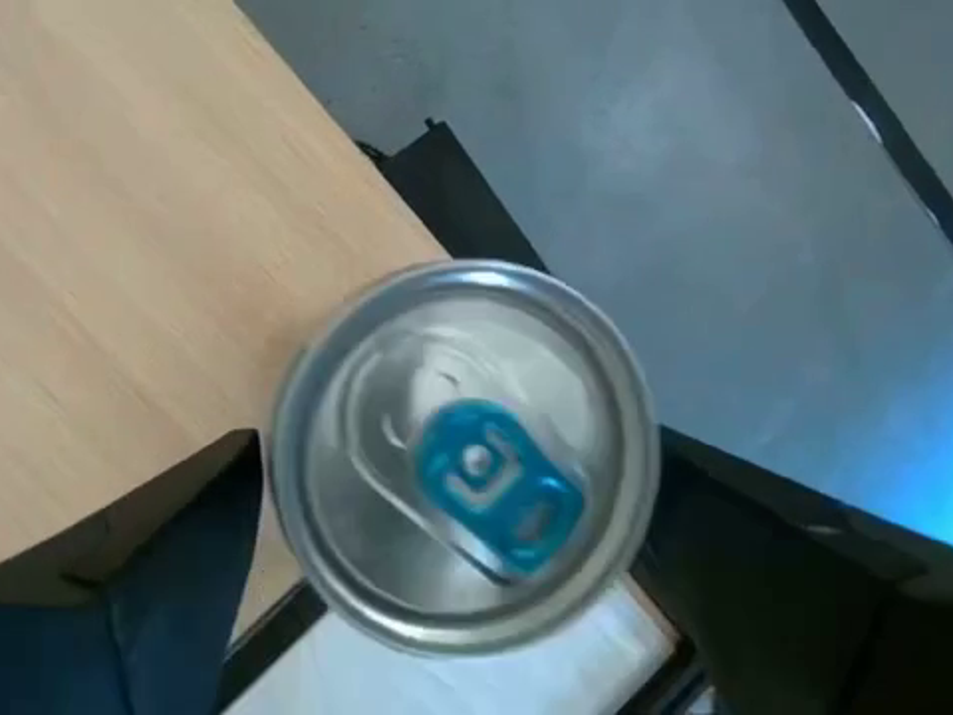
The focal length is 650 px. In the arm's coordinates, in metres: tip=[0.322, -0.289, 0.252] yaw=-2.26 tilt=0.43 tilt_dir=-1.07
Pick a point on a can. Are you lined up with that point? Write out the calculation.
Can: pixel (463, 447)
Going straight down, the gripper lands at: (459, 466)
Offset right in the image ≈ -0.002 m
Offset up in the image ≈ 0.004 m
Image right, in the arm's axes = (cos(yaw), sin(yaw)) = (cos(-2.26), sin(-2.26)) = (-0.636, -0.772)
Image up, in the arm's axes = (-sin(yaw), cos(yaw)) = (0.772, -0.636)
Move = offset right * image right + offset up * image up = -0.002 * (-0.636, -0.772) + 0.004 * (0.772, -0.636) = (0.004, -0.001) m
New position = tip + move = (0.322, -0.289) + (0.004, -0.001) = (0.326, -0.290) m
Length of the move = sqrt(0.004^2 + (-0.001)^2) = 0.004 m
Lined up (within 0.02 m)? 0.004 < 0.02, so yes
